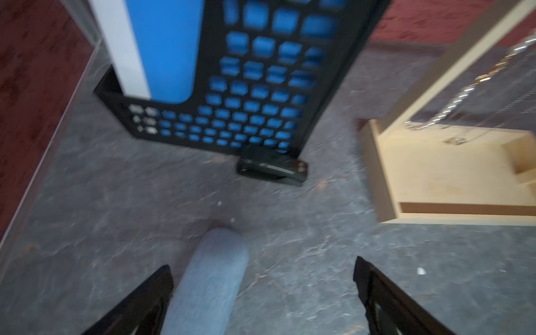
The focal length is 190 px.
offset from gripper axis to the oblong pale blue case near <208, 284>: left 5.9 cm / down 10.2 cm
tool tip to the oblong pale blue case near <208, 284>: 13.3 cm
